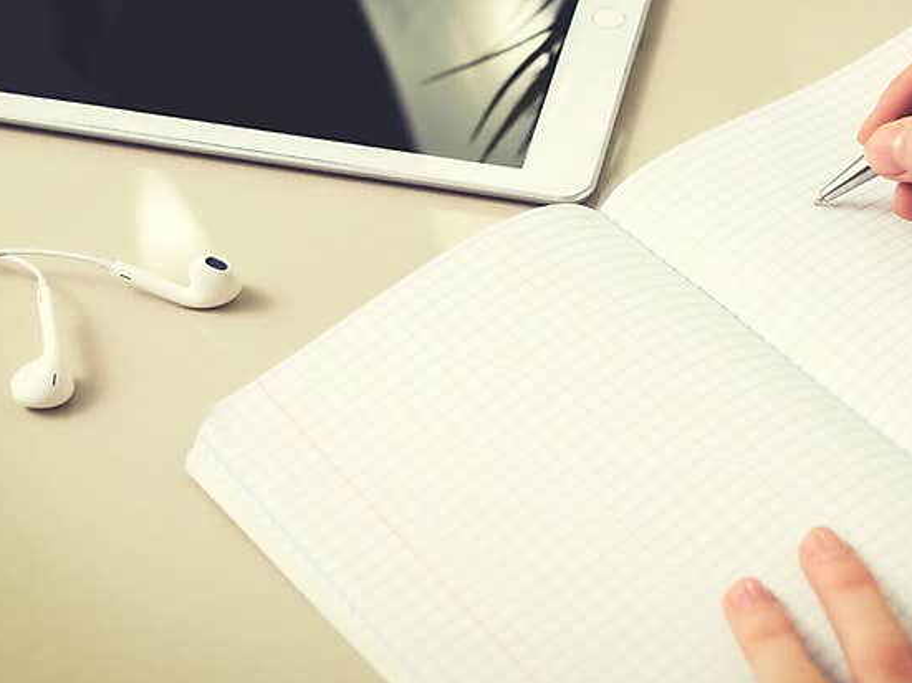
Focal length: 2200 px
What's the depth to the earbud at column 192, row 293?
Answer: Roughly 0.52 meters from the viewpoint.
